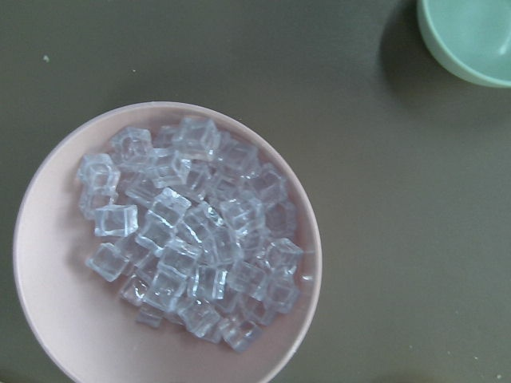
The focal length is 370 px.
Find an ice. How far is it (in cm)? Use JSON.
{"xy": [116, 219], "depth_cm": 27.0}
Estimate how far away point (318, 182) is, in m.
0.33
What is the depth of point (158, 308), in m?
0.28
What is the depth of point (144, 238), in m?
0.28
